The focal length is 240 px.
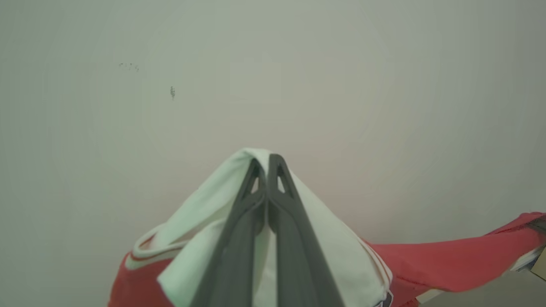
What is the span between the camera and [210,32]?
20.0 cm

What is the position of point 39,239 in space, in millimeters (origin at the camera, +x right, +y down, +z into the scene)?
(-198, 73, 184)

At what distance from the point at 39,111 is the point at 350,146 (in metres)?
0.311

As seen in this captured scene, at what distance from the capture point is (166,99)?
0.655 ft

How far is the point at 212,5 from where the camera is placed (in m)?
0.195

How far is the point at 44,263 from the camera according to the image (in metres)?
0.191

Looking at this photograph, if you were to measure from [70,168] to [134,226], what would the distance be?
0.075m

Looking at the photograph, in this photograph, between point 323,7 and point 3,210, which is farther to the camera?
point 323,7

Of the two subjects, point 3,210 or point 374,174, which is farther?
point 374,174

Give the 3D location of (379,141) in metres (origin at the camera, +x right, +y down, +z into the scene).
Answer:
(0.147, -0.016, 0.334)

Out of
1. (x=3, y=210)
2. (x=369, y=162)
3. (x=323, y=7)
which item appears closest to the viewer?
(x=3, y=210)

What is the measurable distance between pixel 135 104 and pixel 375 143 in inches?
11.43

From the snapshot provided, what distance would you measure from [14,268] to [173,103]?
19.7 centimetres

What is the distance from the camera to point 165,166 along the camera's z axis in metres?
0.215

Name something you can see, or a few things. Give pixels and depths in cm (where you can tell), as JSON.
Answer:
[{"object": "pale wall", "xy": [262, 41], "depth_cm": 22.2}, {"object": "garment", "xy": [445, 262]}]

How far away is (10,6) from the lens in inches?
5.51

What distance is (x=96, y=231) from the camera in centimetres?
20.4

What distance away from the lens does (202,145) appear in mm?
225
